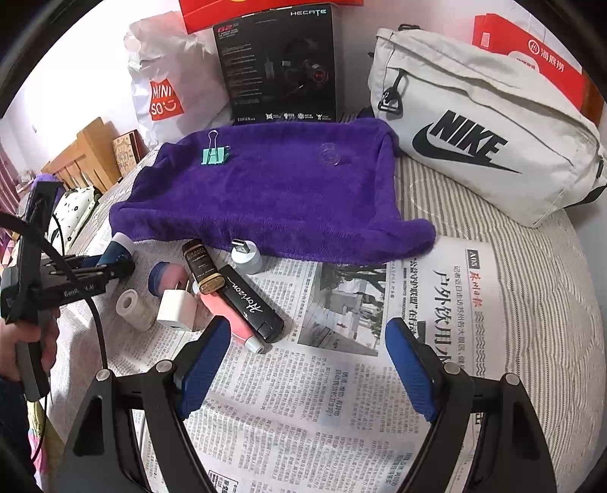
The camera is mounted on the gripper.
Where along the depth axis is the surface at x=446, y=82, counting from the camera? 18.5 centimetres
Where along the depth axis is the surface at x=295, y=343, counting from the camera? 16.5 centimetres
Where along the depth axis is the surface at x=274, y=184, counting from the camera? 26.9 centimetres
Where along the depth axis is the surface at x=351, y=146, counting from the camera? 29.6 centimetres
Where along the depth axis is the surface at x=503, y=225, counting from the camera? 21.4 centimetres
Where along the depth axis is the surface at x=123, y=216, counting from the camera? 22.9 centimetres
